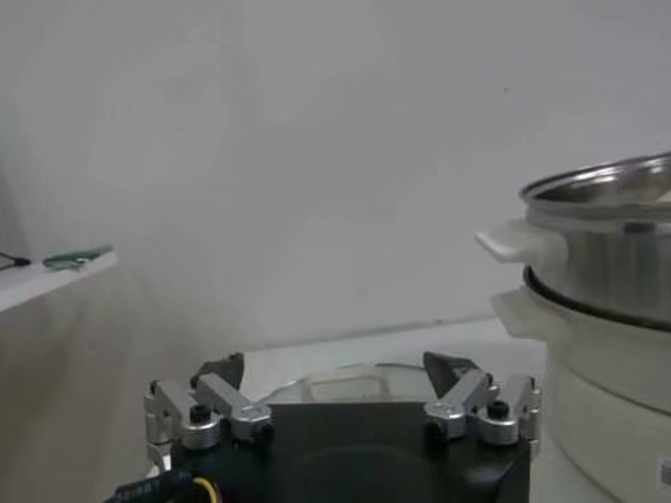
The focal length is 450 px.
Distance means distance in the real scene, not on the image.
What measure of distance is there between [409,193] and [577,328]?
38.6 centimetres

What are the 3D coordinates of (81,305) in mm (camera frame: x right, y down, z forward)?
(-444, 94, 756)

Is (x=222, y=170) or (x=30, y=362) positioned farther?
(x=30, y=362)

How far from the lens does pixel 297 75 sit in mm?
647

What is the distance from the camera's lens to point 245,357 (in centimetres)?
71.2

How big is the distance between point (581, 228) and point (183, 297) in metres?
0.61

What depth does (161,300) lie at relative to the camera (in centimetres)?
74.0

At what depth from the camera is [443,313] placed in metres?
0.71

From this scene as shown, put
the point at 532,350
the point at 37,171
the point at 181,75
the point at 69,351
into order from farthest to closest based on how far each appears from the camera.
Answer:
the point at 69,351 → the point at 37,171 → the point at 181,75 → the point at 532,350

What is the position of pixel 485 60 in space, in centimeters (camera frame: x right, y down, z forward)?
(20.4, -25.9, 62.2)

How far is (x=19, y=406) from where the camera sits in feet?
2.67

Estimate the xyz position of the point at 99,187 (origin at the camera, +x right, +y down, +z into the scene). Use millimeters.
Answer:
(-384, -103, 708)

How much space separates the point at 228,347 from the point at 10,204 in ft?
1.45

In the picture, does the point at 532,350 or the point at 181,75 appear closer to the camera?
the point at 532,350

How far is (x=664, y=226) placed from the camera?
0.25 metres

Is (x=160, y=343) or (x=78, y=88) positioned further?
(x=160, y=343)

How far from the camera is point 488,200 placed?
0.66m

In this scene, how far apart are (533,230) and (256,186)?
1.471 feet

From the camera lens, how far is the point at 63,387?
2.609 feet

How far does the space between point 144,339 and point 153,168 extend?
29.4cm

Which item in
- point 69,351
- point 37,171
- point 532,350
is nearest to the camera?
point 532,350

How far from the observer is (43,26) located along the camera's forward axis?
66.2cm

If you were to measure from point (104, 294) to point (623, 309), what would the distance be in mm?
740
